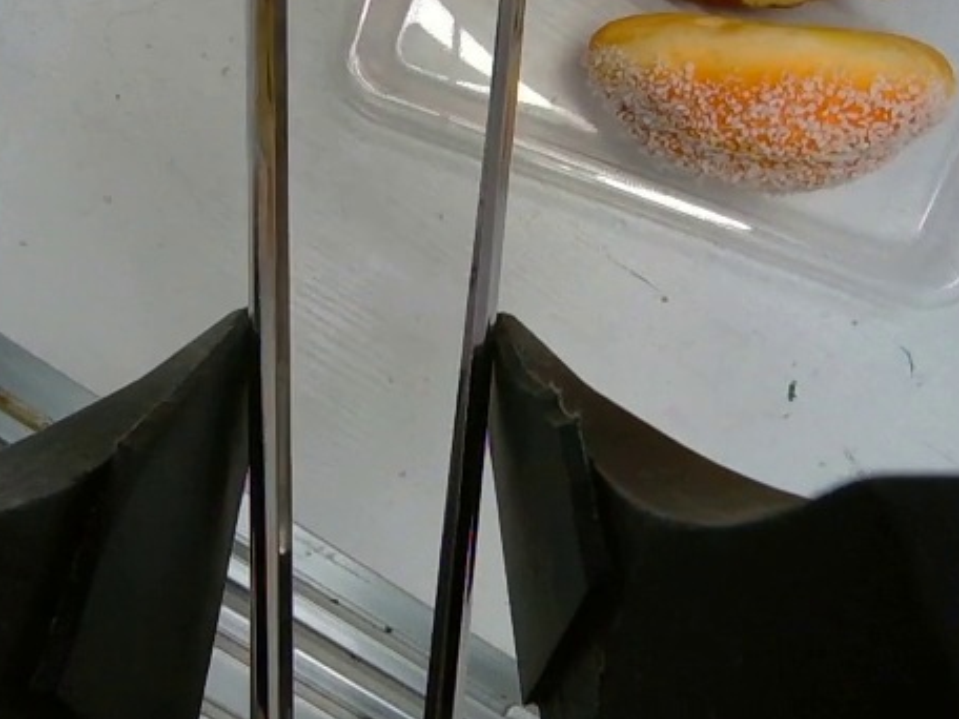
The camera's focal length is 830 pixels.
### What is the real-world size of the orange pastry near (772,108) at its longest? Answer in a sentence.
At full length, the orange pastry near (772,108) measures close to 10.2 cm.

### Can you estimate how wide the orange pastry near (772,108) actually is? Answer in a sentence.
To grasp the orange pastry near (772,108), the gripper must open about 5.2 cm.

### So how far away from us is the orange pastry near (772,108) in this picture? Answer in a sentence.
From the viewpoint of this photo, the orange pastry near (772,108) is 23.9 cm away.

